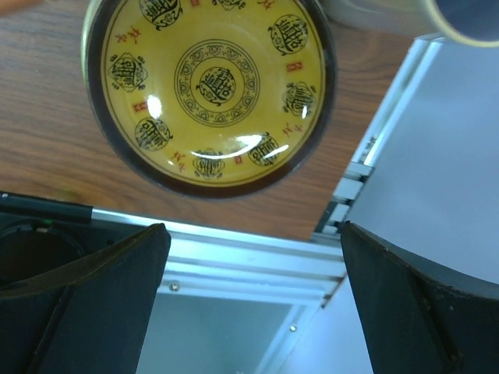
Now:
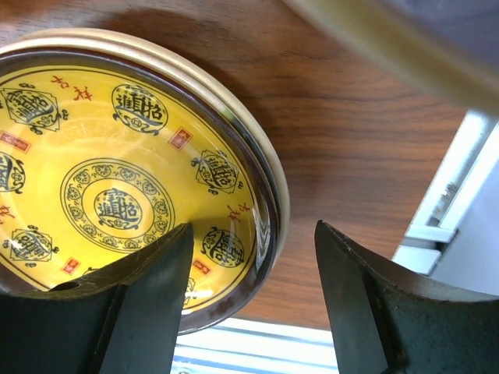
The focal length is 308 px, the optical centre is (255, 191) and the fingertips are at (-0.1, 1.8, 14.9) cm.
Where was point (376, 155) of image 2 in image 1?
[342, 105]
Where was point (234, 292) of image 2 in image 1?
[254, 183]
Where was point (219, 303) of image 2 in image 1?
[237, 188]
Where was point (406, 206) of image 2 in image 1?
[352, 142]
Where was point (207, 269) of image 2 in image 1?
[240, 160]
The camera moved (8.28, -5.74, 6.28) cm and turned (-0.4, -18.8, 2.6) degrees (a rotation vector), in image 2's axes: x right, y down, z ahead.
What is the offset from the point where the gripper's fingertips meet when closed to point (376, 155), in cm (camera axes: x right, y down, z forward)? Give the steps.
Same point in image 1: (342, 105)
Lens distortion: small
Without the rotation = (342, 105) rotated by (0.4, 18.8, -2.6) degrees = (462, 81)
Disparity in x = 462 - 376 = 86 px
Pixels from centre = 462 - 255 = 207 px
Depth = (focal length * move right - pixels from centre * move ahead) / disparity = (308 * 8.28 - 207 * 6.28) / 86 = (2550.24 - 1299.96) / 86 = 1250.28 / 86 = 14.5 cm
Right of the camera = (x - centre x) * depth / focal length = (376 - 255) * 14.5 / 308 = 5.7 cm
Down from the camera = (y - centre y) * depth / focal length = (155 - 191) * 14.5 / 308 = -1.7 cm
From the fingertips = (right, down, depth) - fingertips = (5.7, -1.7, 14.5) - (-0.1, 1.8, 14.9) = (5.8, -3.5, -0.4) cm
Between the fingers? no
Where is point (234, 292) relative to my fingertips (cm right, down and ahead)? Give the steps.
Same point in image 1: (254, 183)
Lens distortion: small
Without the rotation = (254, 183) rotated by (0.4, 18.8, -2.6) degrees = (358, 178)
Disparity in x = 358 - 234 = 124 px
Pixels from centre = 358 - 255 = 103 px
Depth = (focal length * move right - pixels from centre * move ahead) / disparity = (308 * 8.28 - 103 * 6.28) / 124 = (2550.24 - 646.84) / 124 = 1903.4 / 124 = 15.4 cm
Right of the camera = (x - centre x) * depth / focal length = (234 - 255) * 15.4 / 308 = -1.1 cm
Down from the camera = (y - centre y) * depth / focal length = (292 - 191) * 15.4 / 308 = 5.1 cm
From the fingertips = (right, down, depth) - fingertips = (-1.1, 5.1, 15.4) - (-0.1, 1.8, 14.9) = (-1.0, 3.3, 0.5) cm
Between the fingers? no
